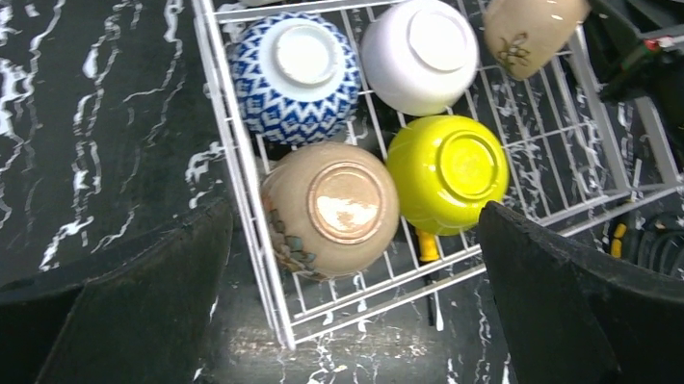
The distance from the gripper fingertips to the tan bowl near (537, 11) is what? Approx. 278 mm
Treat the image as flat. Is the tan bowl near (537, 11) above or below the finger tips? Above
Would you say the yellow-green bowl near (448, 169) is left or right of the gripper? Right
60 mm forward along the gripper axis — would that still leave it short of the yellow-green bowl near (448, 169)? Yes
